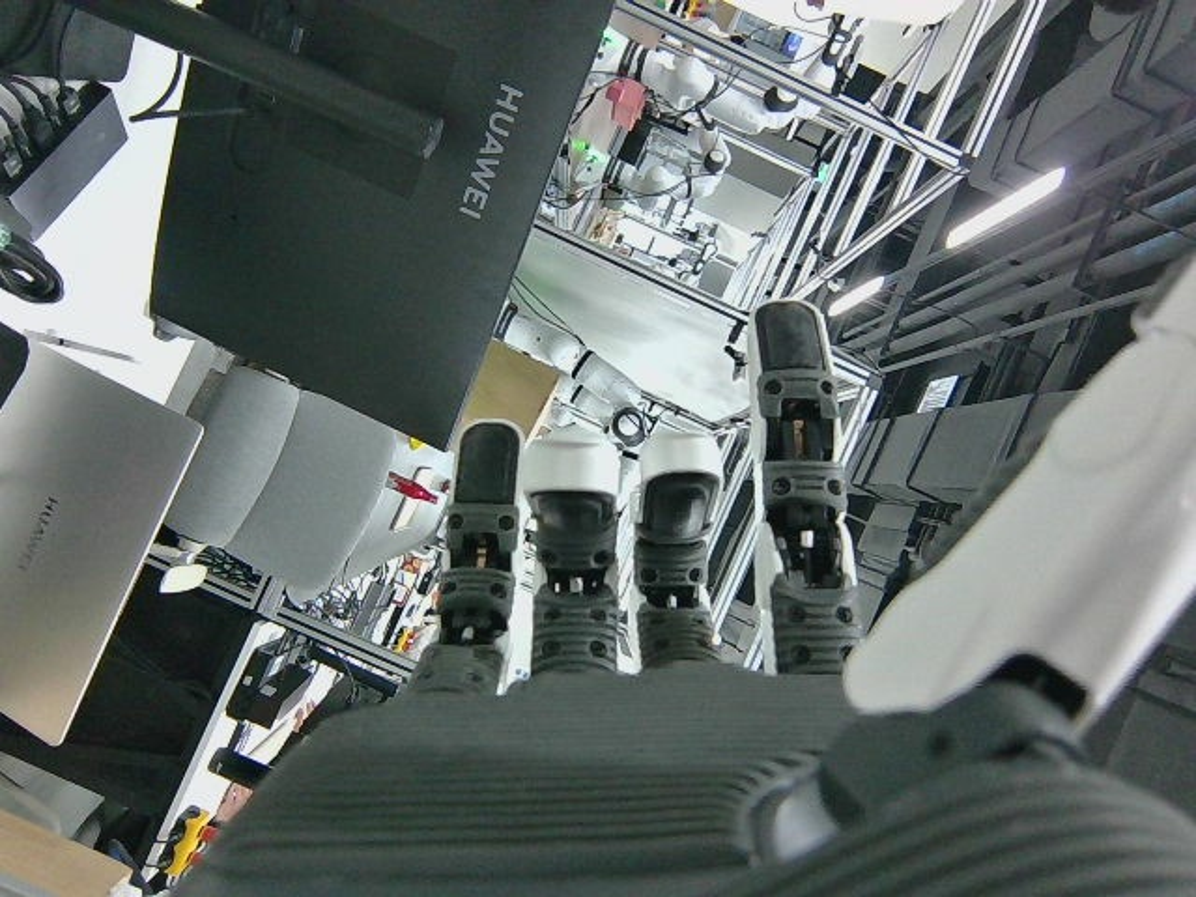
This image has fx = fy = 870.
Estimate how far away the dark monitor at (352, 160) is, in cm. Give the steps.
Real size: about 30.6 cm
Endpoints: (185, 99), (529, 225)
Size in the image = sqrt((529 - 185)^2 + (225 - 99)^2) = 366 px
Distance = focal length * real size / size in the image = 870 * 30.6 / 366 = 72.7 cm
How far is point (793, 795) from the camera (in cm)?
8.8
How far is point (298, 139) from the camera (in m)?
0.724
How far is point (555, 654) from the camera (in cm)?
19.1
